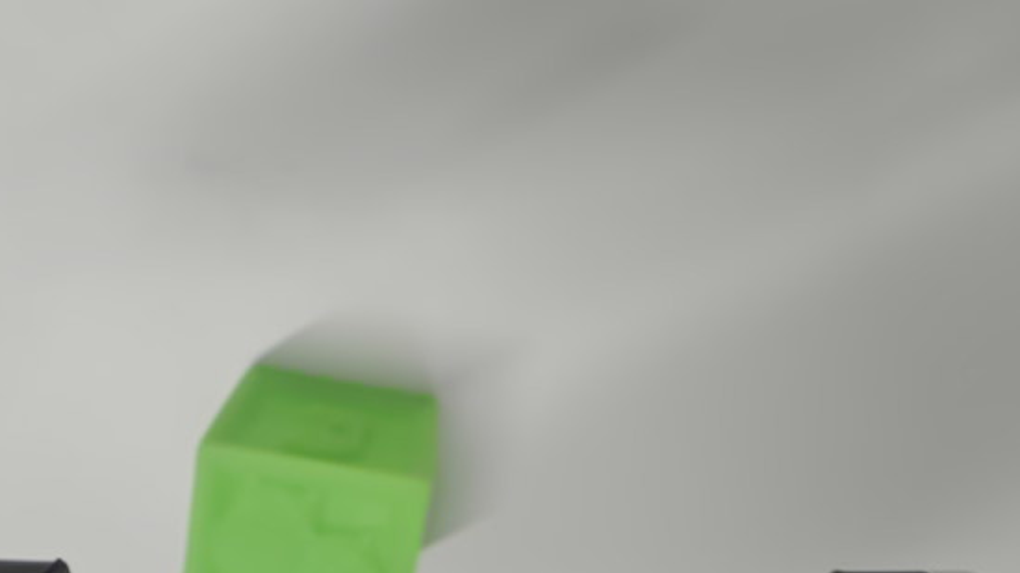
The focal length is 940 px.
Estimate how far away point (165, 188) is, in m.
0.253
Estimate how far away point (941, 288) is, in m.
0.258
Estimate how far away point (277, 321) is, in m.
0.264
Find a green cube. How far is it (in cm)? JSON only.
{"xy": [314, 464], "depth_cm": 22.1}
